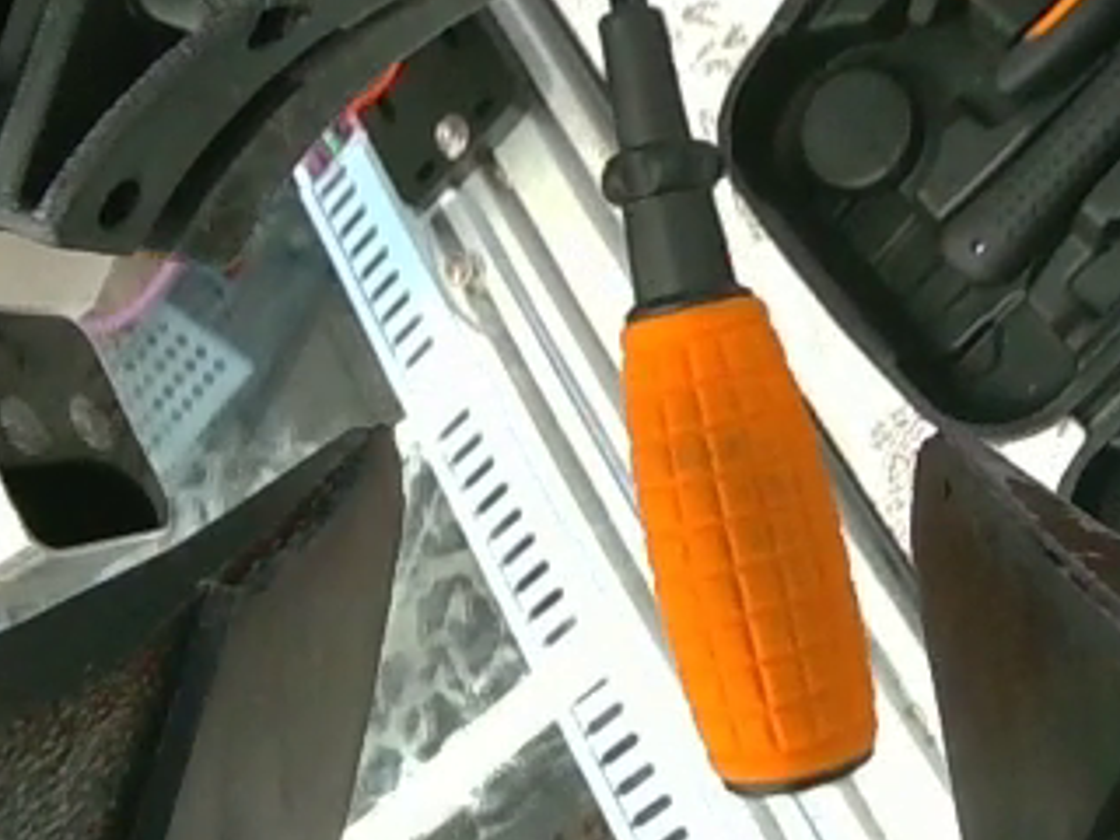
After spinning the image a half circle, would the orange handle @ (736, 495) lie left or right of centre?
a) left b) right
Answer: a
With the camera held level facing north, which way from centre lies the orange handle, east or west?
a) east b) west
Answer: a
